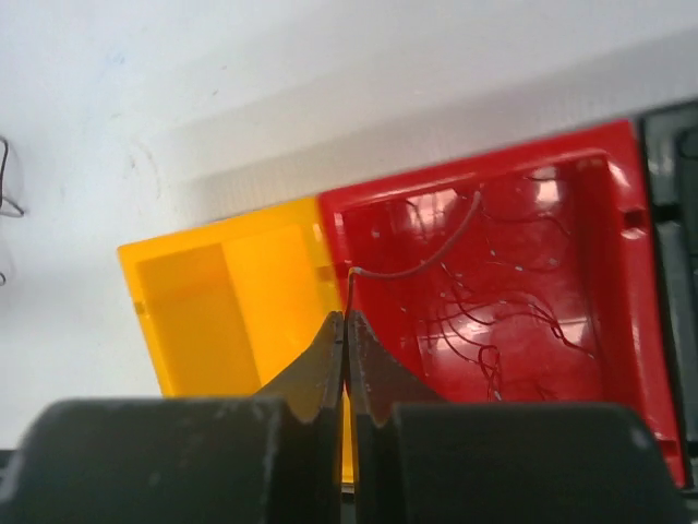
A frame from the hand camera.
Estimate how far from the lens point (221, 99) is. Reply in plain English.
The depth of point (221, 99) is 27 cm.
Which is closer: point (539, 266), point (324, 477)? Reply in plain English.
Comparing point (539, 266) and point (324, 477), the smaller distance from the camera belongs to point (324, 477).
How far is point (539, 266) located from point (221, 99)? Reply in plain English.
Point (539, 266) and point (221, 99) are 22 cm apart.
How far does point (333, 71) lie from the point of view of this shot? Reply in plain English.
From the lens, point (333, 71) is about 24 cm away.
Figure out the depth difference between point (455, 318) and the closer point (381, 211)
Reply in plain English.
Measured from the camera, point (455, 318) sits behind point (381, 211) by 5 cm.
